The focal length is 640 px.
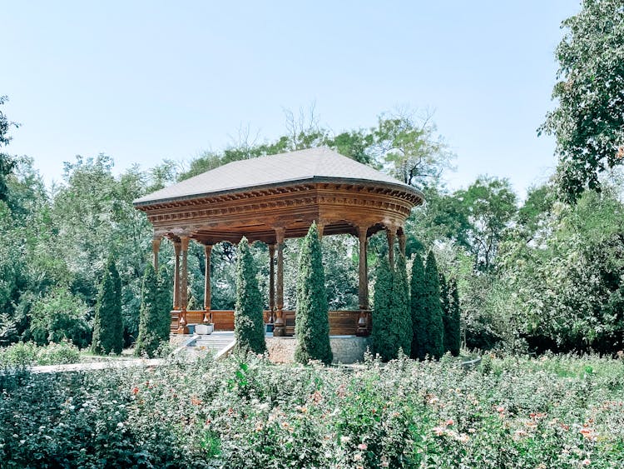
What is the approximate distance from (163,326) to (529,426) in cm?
1189

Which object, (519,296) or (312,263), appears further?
(519,296)

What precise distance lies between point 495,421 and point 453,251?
25089 millimetres

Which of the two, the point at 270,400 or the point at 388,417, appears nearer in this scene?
the point at 388,417

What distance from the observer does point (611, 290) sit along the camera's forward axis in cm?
1998

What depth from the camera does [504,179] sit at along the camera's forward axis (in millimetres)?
37938

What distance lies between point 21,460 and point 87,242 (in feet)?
75.7

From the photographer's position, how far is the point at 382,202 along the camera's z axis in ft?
55.4

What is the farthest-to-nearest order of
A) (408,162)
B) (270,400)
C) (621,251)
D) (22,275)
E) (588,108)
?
(408,162), (22,275), (621,251), (588,108), (270,400)

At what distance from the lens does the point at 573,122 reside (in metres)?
14.4

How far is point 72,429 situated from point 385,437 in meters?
2.77

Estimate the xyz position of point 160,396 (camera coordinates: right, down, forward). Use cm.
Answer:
(-182, 194, 774)

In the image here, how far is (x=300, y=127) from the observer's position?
1449 inches

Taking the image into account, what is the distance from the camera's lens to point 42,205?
130 feet

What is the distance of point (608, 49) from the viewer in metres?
13.1

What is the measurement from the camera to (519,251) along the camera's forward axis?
25.7m

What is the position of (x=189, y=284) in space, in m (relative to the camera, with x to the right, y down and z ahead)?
(-5.15, 2.10, 27.06)

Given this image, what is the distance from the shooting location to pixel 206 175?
2050 centimetres

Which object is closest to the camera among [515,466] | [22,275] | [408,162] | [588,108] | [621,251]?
[515,466]

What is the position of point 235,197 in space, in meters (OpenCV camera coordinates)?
(-2.04, -0.98, 17.30)

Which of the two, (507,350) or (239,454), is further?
(507,350)

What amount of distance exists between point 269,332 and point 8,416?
11.2 meters

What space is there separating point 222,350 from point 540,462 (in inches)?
473
